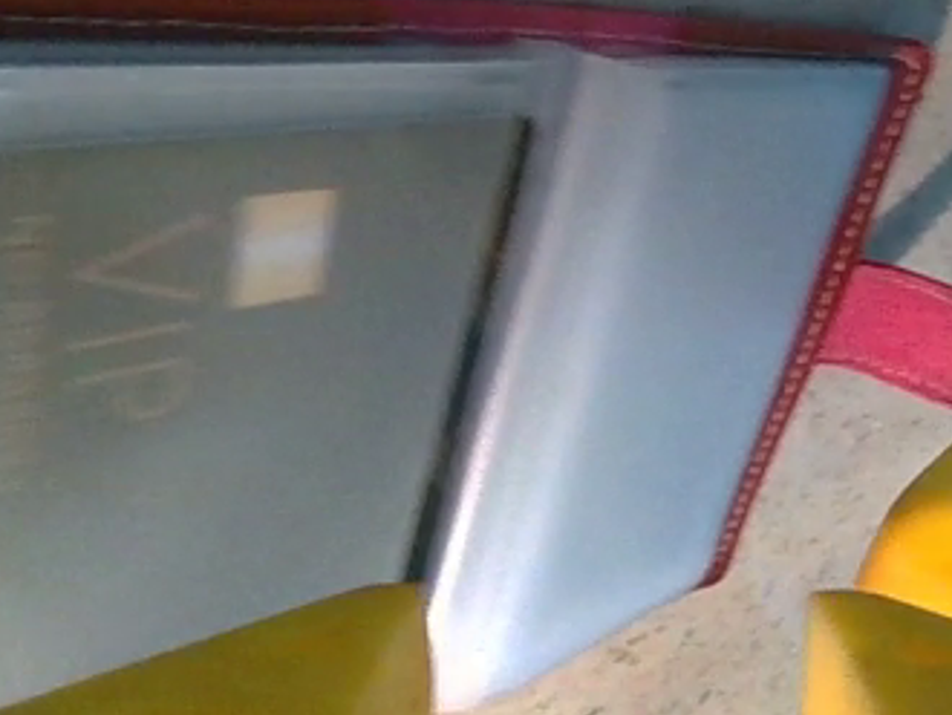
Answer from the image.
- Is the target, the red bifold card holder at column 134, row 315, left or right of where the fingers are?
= left
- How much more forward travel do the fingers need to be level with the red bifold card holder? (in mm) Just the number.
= 9
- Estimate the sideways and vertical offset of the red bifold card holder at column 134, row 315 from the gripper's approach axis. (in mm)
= left: 39; up: 26
